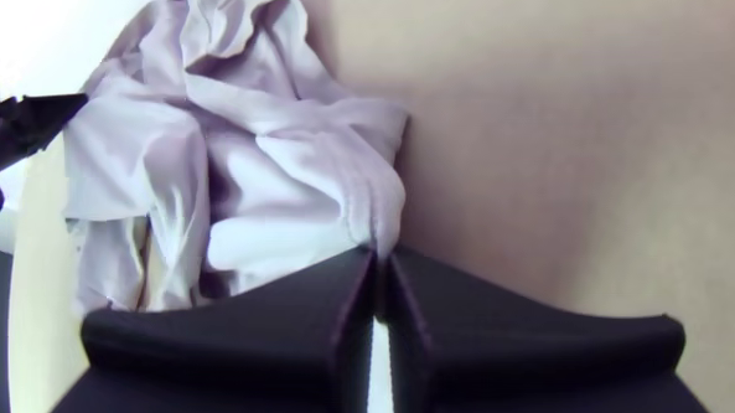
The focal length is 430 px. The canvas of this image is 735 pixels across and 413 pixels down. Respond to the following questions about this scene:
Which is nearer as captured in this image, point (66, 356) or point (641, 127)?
point (641, 127)

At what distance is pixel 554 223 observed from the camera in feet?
0.538

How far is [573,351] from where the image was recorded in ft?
0.126

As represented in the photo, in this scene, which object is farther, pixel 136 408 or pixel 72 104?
pixel 72 104

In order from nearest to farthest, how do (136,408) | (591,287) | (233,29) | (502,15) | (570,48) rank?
1. (136,408)
2. (591,287)
3. (570,48)
4. (502,15)
5. (233,29)

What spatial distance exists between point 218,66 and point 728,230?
0.342 m

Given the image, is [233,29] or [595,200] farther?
[233,29]

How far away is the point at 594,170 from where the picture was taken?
15.9 cm

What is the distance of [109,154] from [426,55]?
26.0cm

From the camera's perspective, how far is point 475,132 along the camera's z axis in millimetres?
194

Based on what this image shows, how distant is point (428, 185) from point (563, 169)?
0.210 feet

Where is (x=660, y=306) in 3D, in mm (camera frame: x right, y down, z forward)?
(109, 43, 131)

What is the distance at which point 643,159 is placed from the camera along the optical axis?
0.148 m

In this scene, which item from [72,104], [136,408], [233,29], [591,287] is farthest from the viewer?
[72,104]

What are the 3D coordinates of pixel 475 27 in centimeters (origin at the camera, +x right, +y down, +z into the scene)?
(5.8, -9.5, 20.9)

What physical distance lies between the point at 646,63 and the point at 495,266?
4.48 inches

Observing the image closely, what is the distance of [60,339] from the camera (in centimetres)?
40.5

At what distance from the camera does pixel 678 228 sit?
0.439ft

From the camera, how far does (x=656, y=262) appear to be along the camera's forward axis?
5.36 inches

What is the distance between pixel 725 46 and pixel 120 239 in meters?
0.419

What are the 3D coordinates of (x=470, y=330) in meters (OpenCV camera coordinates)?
(0.012, 0.015, 0.049)

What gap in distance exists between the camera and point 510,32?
196 millimetres

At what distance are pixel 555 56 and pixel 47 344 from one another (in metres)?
0.632
